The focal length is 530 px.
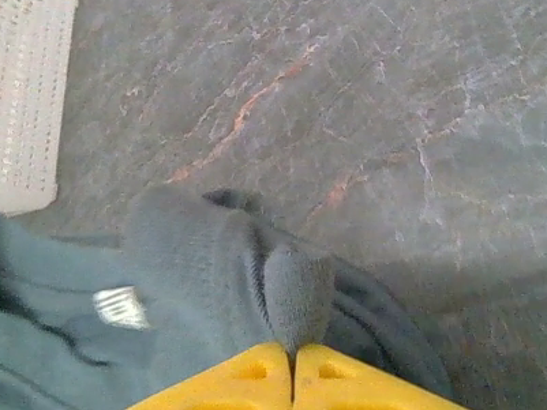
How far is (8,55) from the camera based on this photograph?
1.814 feet

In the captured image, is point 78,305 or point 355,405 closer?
point 355,405

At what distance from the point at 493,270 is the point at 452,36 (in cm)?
12.8

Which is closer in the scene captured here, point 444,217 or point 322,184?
point 444,217

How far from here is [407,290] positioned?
0.935ft

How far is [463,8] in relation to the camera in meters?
0.280

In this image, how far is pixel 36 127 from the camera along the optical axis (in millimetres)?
580

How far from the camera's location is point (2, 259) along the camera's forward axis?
24.1 cm

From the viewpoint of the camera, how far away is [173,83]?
0.470 meters

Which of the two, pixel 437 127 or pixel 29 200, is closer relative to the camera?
pixel 437 127

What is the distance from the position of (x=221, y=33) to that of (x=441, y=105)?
0.712 ft

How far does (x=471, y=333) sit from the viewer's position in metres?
0.258

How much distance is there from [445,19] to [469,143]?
75 mm

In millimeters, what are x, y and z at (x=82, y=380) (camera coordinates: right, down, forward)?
(-81, 74, 234)

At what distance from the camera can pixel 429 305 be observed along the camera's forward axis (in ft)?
0.902

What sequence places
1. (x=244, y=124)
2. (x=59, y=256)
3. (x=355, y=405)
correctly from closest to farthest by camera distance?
(x=355, y=405) → (x=59, y=256) → (x=244, y=124)

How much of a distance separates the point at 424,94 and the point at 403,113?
0.054 ft

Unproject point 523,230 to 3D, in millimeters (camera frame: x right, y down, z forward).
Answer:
(117, 12, 245)

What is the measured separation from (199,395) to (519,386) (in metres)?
0.211

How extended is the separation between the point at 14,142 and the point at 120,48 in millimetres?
147

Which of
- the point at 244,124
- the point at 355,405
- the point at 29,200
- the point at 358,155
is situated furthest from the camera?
the point at 29,200

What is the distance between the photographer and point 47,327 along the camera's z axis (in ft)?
0.779

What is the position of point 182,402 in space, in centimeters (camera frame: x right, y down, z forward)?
(-1.2, 2.6, 7.4)
